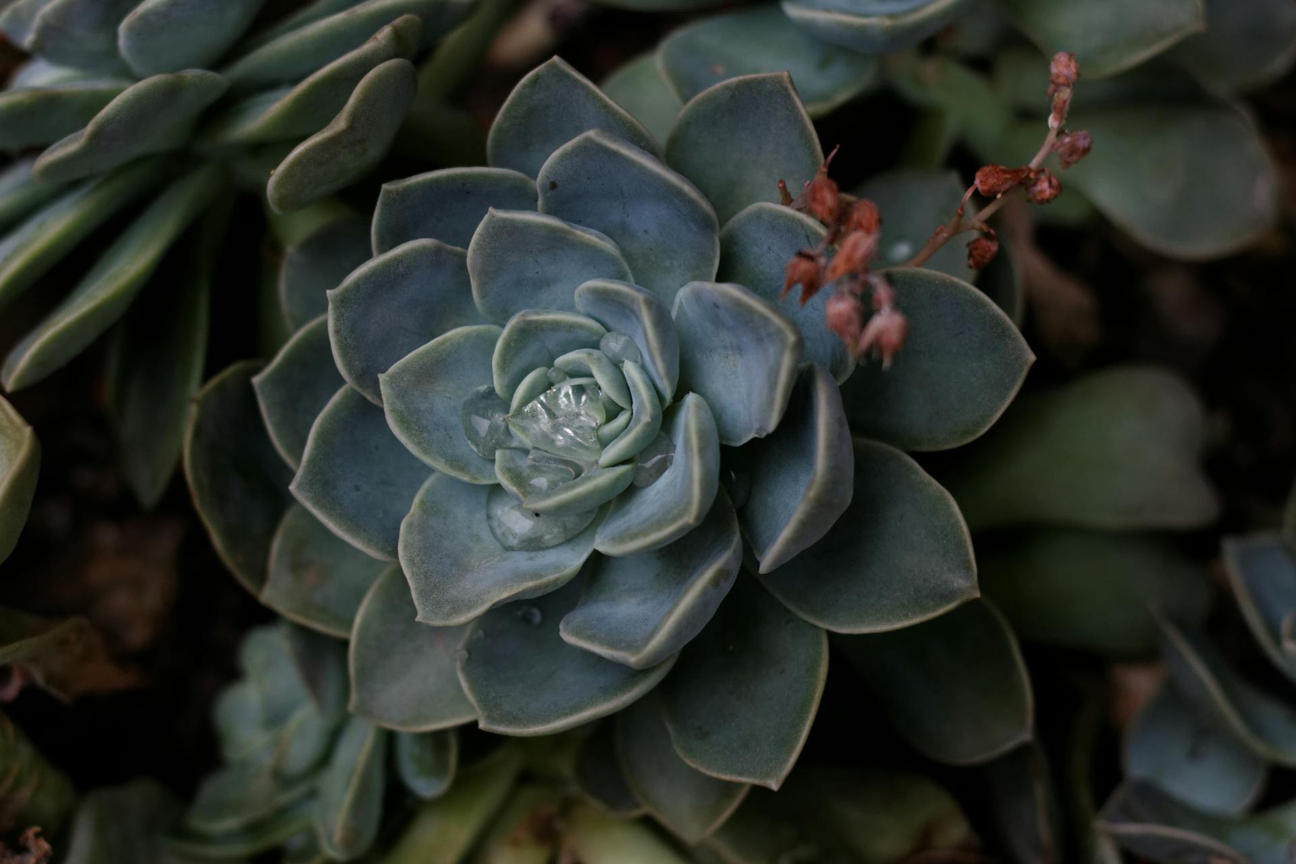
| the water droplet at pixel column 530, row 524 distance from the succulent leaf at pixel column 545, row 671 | 0.023 m |
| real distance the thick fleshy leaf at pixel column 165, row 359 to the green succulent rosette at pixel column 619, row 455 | 0.101 m |
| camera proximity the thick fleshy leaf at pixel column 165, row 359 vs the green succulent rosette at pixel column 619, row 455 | the green succulent rosette |
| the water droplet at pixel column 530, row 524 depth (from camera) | 0.254 m |
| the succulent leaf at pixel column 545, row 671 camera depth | 0.255 m |
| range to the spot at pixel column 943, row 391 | 0.250 m |
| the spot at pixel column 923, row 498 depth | 0.244 m |
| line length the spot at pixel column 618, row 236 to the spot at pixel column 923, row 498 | 0.063 m |
